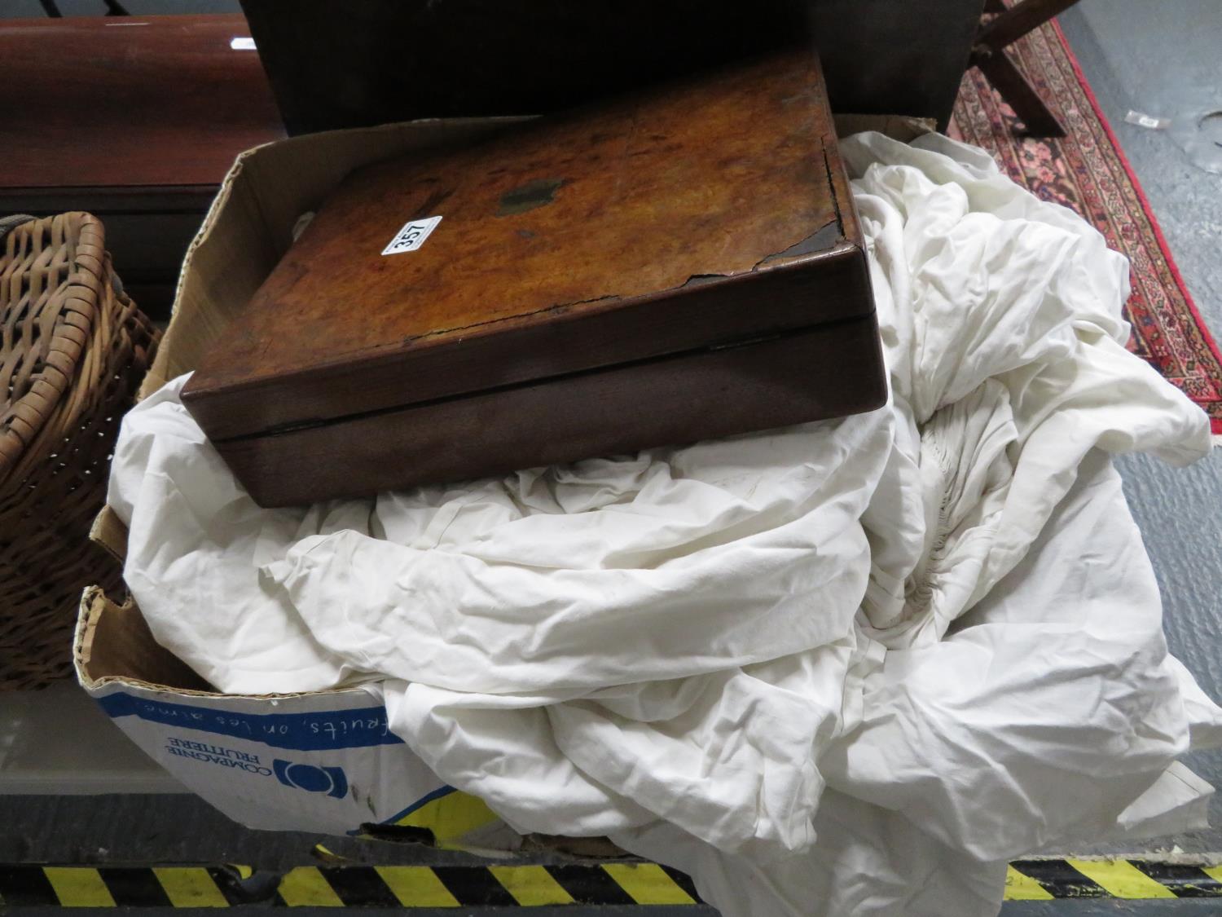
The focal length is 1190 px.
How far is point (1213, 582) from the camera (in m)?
0.852
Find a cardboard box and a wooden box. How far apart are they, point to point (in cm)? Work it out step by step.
Cardboard box: pixel (308, 728), depth: about 58.4 cm
Wooden box: pixel (560, 296), depth: about 58.7 cm
Offset across the image: about 24.5 cm
Depth offset = 58.7 - 58.4 = 0.3 cm
Straight-line distance = sqrt(offset across the image^2 + depth offset^2) = sqrt(24.5^2 + 0.3^2) = 24.5 cm
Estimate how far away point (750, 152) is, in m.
0.637
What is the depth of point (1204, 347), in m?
0.999
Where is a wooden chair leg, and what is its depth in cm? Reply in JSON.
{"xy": [1018, 93], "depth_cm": 121.9}
